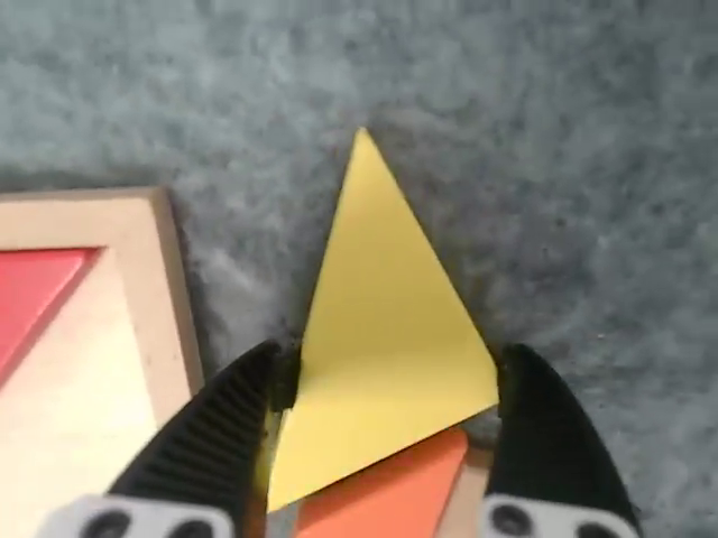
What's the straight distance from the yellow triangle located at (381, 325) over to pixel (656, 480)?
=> 0.085 m
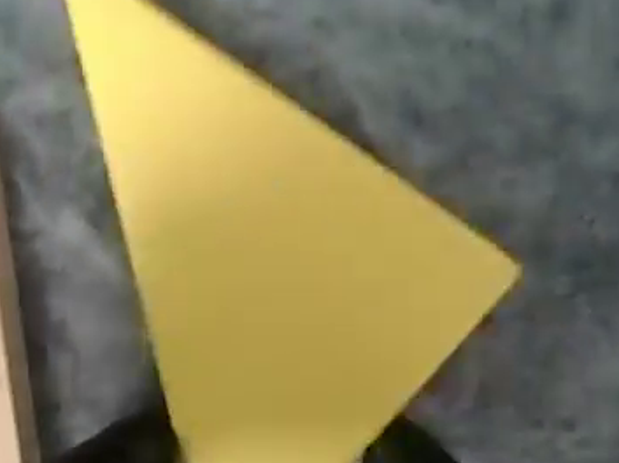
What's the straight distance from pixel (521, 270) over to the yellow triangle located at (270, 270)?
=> 0.035 m
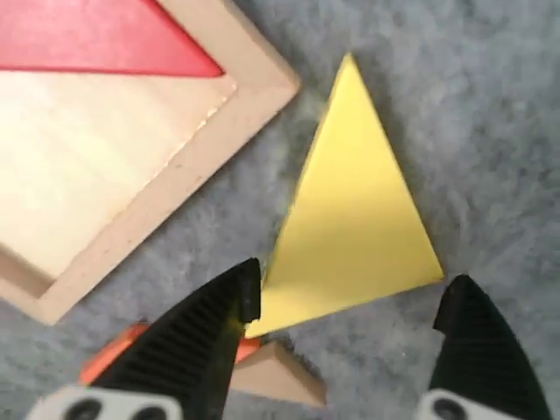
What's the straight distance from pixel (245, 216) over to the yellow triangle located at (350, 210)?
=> 0.032 m
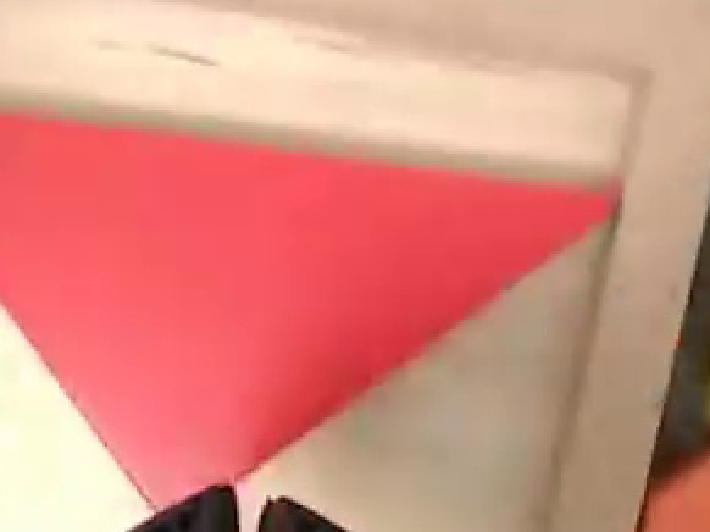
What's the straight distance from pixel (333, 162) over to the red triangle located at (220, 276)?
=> 0.020 m
